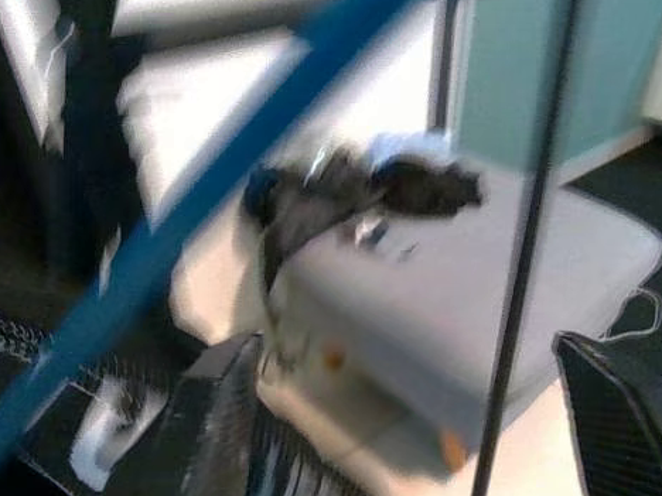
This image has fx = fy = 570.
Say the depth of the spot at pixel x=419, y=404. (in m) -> The spot at pixel x=419, y=404 sits about 0.803 metres away.
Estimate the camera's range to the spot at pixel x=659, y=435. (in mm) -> The depth is 73 millimetres.
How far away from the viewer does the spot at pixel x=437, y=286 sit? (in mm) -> I'd say 833 millimetres.
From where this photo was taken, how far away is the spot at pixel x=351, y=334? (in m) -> Roughly 0.837 metres.
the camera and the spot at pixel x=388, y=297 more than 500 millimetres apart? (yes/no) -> Yes
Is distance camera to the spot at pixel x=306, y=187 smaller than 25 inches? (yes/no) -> No
